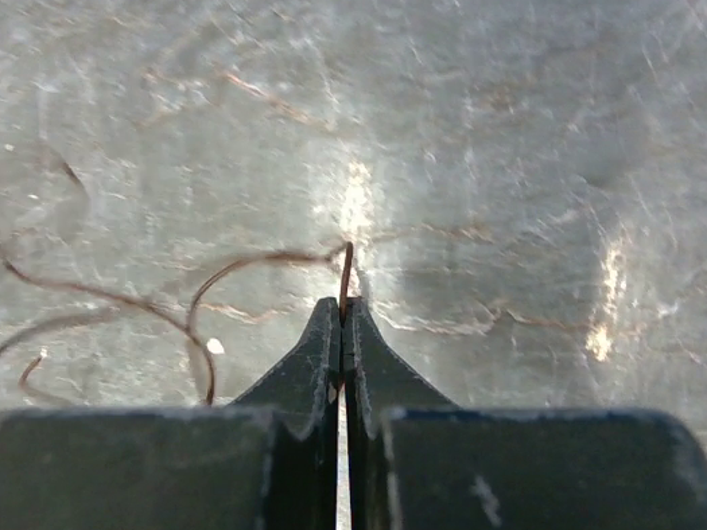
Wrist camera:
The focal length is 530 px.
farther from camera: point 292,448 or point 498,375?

Point 498,375.

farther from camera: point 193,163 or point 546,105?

Point 193,163.

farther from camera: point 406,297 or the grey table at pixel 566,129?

Point 406,297.

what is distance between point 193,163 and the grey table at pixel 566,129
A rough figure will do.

13 cm.

